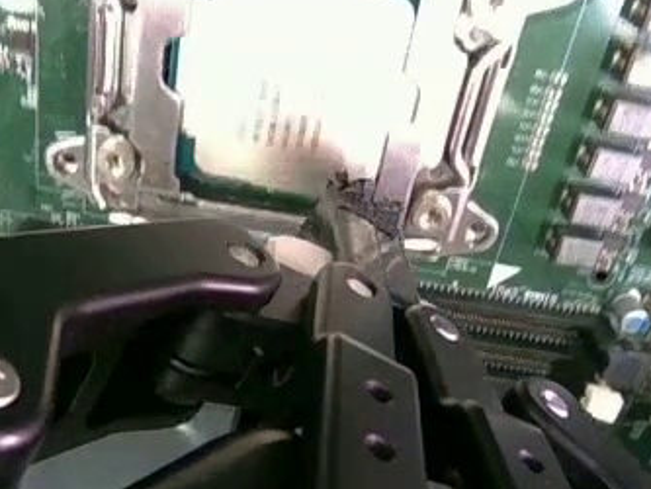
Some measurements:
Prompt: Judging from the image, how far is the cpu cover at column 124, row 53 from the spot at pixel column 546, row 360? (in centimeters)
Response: 12.3 centimeters.

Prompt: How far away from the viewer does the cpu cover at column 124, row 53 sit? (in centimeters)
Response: 15.5 centimeters.

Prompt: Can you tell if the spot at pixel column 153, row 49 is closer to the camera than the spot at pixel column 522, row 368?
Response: Yes.

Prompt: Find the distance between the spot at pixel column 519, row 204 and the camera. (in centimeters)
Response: 17.6 centimeters.

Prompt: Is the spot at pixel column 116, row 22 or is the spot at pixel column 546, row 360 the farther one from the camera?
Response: The spot at pixel column 546, row 360.

